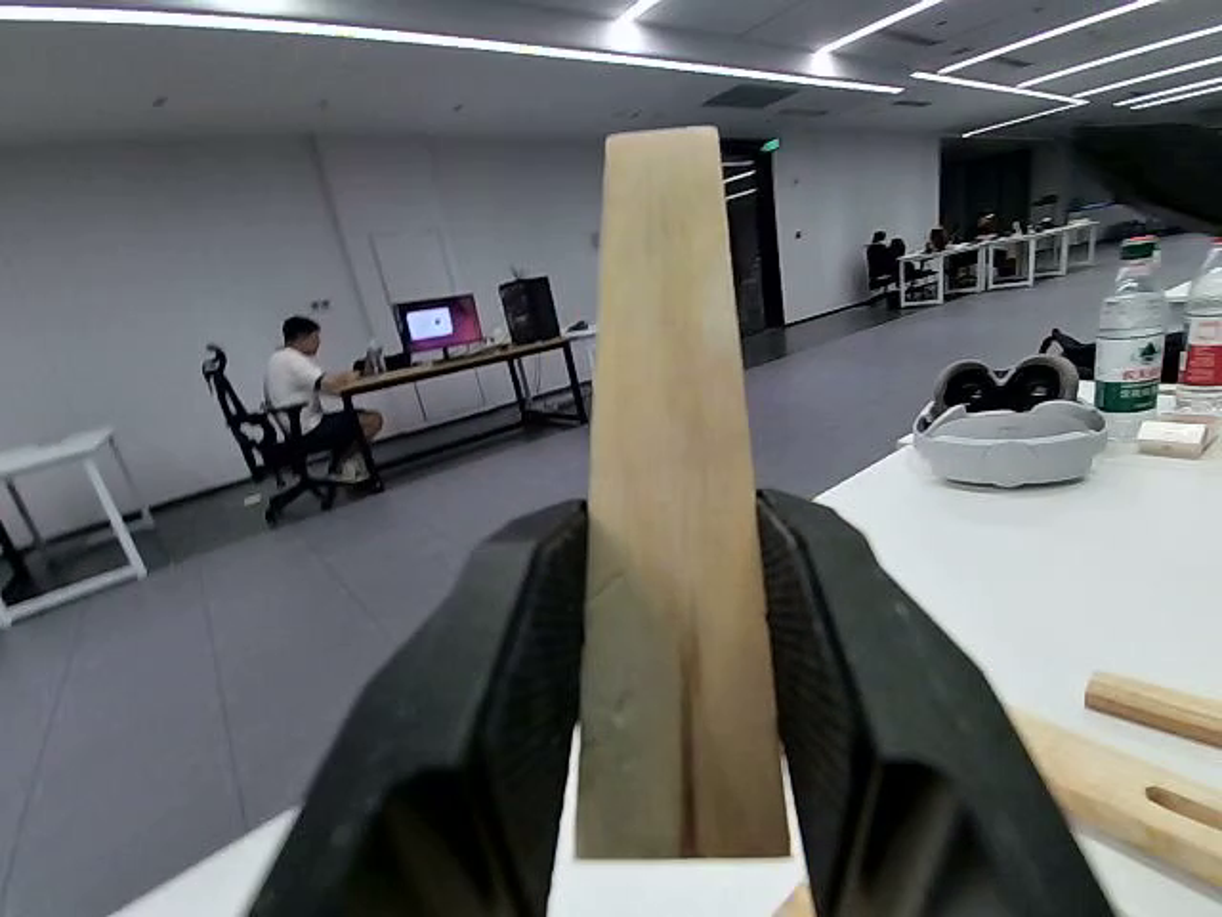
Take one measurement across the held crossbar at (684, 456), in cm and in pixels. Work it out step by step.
True span ≈ 13.6 cm
Edge pixels: (684, 128), (684, 858)
Span in the image = 858 − 128 = 730 px
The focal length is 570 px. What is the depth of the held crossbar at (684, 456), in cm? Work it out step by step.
Distance = focal length × true span / span in the image = 570 × 13.6 / 730 = 10.6 cm
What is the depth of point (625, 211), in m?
0.118
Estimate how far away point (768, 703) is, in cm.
8.2
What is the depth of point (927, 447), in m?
0.683
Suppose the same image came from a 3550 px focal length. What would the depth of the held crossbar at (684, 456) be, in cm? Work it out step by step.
Distance = focal length × true span / span in the image = 3550 × 13.6 / 730 = 66.1 cm
